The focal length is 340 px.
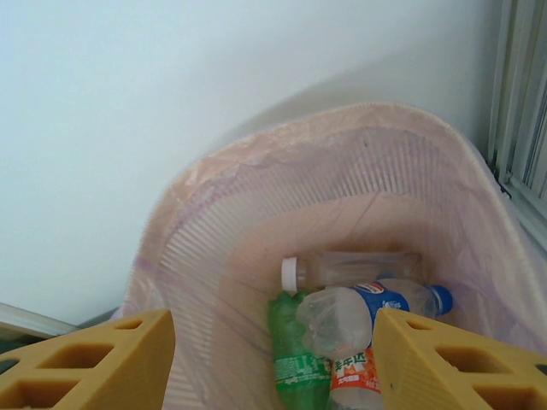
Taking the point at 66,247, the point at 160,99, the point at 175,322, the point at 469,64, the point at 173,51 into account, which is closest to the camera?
the point at 175,322

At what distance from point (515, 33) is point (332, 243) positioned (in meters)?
0.295

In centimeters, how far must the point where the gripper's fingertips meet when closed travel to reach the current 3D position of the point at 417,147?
19.8

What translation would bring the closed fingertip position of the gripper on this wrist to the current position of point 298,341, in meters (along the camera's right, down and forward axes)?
(0.029, 0.115, 0.268)

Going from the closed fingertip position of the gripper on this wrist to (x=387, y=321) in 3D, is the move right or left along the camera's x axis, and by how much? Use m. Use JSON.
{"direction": "right", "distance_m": 0.028}

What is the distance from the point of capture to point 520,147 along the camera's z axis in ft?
1.517

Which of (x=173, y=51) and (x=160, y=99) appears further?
(x=160, y=99)

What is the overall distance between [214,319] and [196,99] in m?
0.254

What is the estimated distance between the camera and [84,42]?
1.094 feet

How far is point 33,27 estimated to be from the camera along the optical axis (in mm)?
315

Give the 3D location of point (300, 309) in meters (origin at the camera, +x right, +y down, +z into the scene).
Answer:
(0.027, 0.100, 0.316)

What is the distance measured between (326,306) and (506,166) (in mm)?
390

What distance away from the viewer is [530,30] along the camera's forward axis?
1.106 ft

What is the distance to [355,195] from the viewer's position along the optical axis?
343mm

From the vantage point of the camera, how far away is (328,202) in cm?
35.6

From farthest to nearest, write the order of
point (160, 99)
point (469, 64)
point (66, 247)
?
point (66, 247) → point (469, 64) → point (160, 99)

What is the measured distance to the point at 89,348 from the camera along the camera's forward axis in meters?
0.072

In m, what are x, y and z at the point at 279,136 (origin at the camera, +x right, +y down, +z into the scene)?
(0.006, -0.057, 0.288)

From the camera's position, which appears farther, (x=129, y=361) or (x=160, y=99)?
(x=160, y=99)

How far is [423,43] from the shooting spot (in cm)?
40.8

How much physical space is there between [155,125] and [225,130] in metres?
0.088

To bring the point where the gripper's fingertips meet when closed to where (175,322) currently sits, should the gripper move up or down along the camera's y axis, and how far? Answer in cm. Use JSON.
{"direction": "down", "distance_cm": 6.5}

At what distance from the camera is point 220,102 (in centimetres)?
41.6

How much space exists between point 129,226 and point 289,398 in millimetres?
366

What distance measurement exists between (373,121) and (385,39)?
0.196 metres

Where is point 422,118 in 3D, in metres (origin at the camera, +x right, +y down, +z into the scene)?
(0.100, -0.056, 0.222)
